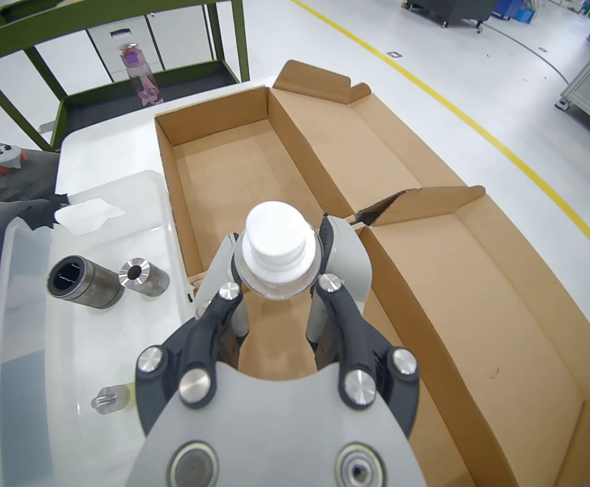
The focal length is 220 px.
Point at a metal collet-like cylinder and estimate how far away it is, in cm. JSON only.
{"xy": [143, 277], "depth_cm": 25.9}
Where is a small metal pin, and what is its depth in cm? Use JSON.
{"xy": [109, 399], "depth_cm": 20.4}
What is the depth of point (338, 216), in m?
0.310
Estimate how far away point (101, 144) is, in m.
0.442
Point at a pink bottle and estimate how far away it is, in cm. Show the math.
Pixel: (139, 74)
Edges: (129, 79), (151, 70)
Span in pixels = sqrt((151 - 129)^2 + (79 - 70)^2) = 24 px
Physical span ≈ 7.5 cm
Distance = focal length * physical span / span in pixels = 220 * 7.5 / 24 = 68.8 cm
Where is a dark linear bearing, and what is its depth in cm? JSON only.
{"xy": [84, 279], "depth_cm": 23.8}
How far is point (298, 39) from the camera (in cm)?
199.2
